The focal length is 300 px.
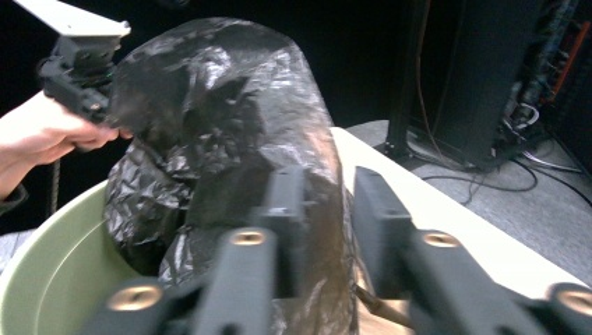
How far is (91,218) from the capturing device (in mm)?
271

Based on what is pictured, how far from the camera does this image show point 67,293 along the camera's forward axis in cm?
24.3

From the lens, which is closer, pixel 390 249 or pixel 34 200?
pixel 390 249

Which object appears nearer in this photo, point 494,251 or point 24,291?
point 24,291

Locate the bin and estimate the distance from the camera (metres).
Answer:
(56,257), 0.242 metres

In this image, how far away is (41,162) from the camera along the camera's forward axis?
350mm

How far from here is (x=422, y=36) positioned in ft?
4.568

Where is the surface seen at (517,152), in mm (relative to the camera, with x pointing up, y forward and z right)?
(80, 1663, 1224)

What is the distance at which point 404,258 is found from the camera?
71mm

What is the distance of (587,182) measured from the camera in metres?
1.548

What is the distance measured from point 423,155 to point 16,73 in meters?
1.788

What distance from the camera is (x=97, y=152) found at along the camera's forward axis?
1.158 m

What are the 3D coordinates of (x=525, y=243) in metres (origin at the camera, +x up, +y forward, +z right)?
(-0.319, 1.260, 0.963)

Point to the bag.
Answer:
[231,140]

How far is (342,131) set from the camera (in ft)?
2.410

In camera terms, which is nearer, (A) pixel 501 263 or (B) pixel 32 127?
(B) pixel 32 127

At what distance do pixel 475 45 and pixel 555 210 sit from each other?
85.1cm

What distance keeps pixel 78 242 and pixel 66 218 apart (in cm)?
2.4

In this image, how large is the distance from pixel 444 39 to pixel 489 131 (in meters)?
0.505
